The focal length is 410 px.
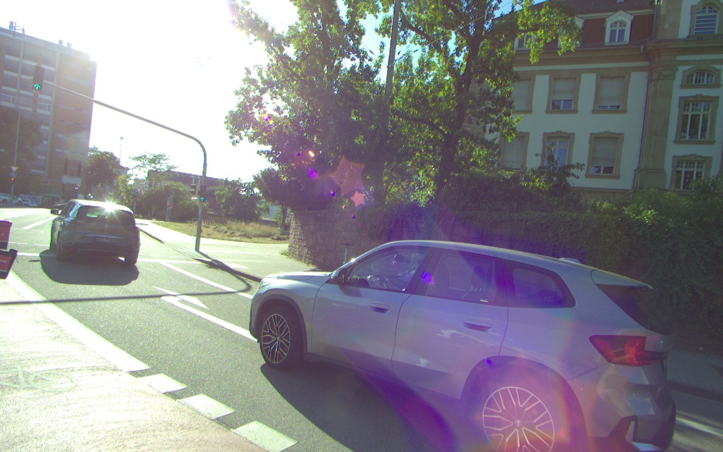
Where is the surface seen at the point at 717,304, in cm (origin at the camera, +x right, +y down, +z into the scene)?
(681, 144, 754)

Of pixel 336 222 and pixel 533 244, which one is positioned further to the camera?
pixel 336 222

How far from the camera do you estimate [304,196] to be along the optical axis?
20.0 metres

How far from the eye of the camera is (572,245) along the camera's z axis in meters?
9.11

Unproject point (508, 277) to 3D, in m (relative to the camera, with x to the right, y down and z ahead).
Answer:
(1.20, 0.40, 3.26)

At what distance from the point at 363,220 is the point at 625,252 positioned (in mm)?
8201

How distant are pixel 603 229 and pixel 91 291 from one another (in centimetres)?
1052

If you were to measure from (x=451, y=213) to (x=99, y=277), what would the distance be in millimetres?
8884

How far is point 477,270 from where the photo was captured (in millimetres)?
4399

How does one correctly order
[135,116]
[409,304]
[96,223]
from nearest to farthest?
[409,304] < [96,223] < [135,116]

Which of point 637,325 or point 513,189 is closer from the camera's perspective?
point 637,325

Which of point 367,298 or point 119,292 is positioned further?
point 119,292

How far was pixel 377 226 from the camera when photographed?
13.7 meters

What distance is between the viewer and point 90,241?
35.2 ft

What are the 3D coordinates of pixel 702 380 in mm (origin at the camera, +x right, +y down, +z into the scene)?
(5187, 2260, 5948)

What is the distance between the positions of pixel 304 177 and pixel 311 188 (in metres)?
0.68

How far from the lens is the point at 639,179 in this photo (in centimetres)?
2639

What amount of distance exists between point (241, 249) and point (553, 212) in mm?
18639

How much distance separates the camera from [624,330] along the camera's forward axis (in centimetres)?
270

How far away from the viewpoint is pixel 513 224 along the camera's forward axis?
1019 centimetres

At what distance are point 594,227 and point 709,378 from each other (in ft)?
11.8

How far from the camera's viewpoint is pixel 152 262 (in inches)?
542

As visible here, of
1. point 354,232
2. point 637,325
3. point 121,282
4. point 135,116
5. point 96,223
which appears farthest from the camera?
point 135,116
